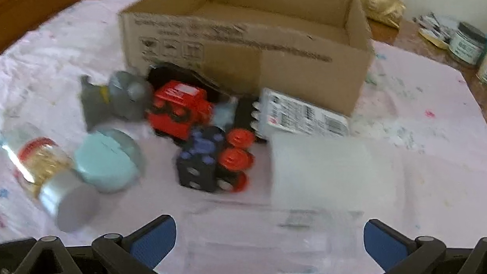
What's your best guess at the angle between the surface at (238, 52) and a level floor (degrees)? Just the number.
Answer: 89
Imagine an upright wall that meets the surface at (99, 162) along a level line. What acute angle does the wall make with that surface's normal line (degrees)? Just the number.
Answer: 8
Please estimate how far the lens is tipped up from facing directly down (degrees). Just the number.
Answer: 46
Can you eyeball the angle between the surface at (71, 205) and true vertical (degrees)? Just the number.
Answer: 2
